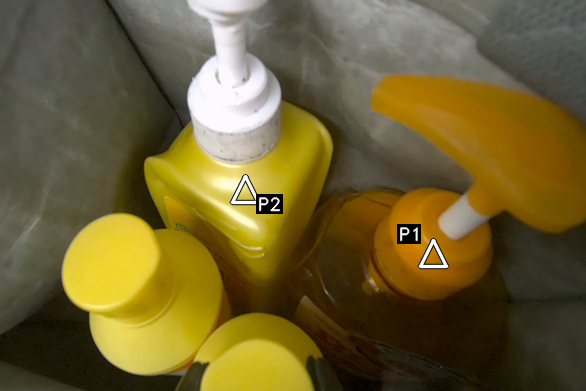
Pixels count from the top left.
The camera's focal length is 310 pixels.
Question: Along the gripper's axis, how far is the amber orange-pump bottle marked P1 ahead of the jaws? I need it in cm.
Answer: 2.3 cm

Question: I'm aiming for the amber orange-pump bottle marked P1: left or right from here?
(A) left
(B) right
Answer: B

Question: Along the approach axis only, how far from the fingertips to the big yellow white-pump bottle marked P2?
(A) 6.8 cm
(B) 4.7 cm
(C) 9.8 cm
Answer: B

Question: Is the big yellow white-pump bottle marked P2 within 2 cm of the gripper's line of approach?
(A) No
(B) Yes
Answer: A

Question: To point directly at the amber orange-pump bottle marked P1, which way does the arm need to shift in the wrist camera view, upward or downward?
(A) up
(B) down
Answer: A

